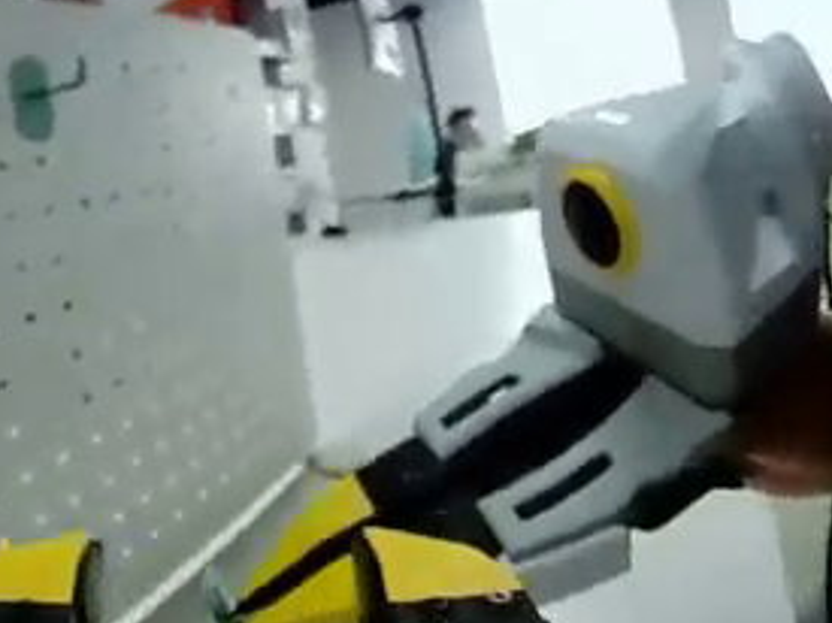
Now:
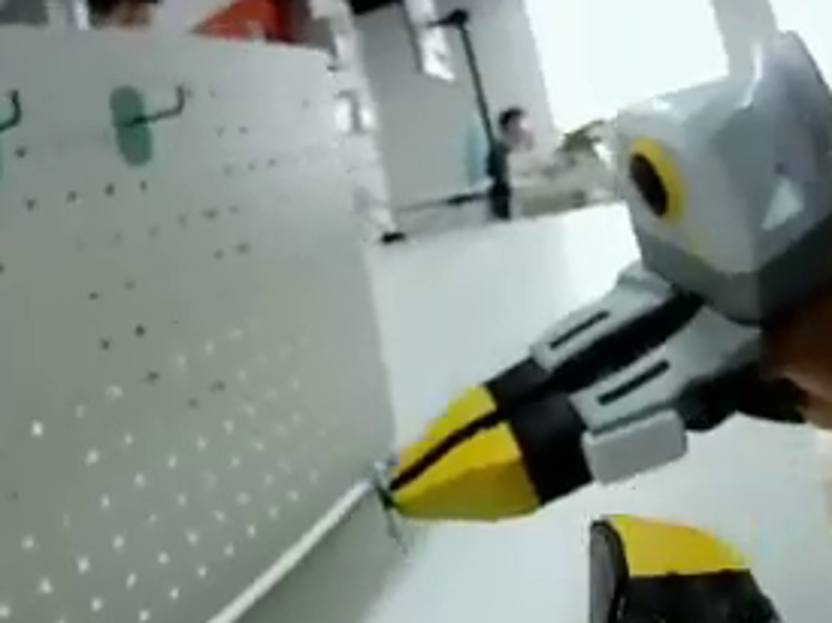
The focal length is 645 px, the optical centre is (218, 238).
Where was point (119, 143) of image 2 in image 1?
[16, 117]
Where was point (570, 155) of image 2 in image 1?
[518, 156]
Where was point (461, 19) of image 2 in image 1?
[414, 15]
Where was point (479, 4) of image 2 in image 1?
[434, 2]
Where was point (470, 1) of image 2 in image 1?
out of view
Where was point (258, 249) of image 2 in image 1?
[168, 236]
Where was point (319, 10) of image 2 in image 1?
[273, 1]
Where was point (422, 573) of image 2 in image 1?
hidden
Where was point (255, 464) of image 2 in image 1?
[159, 463]
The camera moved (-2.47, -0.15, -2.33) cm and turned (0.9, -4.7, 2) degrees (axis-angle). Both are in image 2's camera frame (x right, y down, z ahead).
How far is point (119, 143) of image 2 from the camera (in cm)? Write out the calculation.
Same point in image 1: (16, 117)
Lens distortion: too large to triangulate
Depth ≈ 34.9 cm
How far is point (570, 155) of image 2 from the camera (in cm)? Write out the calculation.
Same point in image 1: (518, 156)
Lens distortion: too large to triangulate
Depth ≈ 320.6 cm
